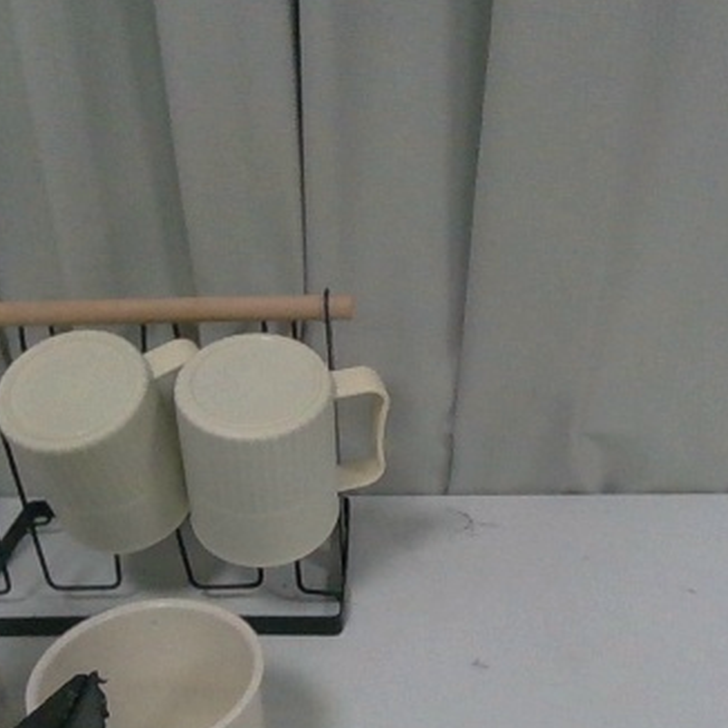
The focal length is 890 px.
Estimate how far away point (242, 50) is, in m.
0.454
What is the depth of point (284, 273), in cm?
52.2
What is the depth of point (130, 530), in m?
0.467
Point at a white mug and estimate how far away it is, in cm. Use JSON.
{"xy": [255, 396], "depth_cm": 41.7}
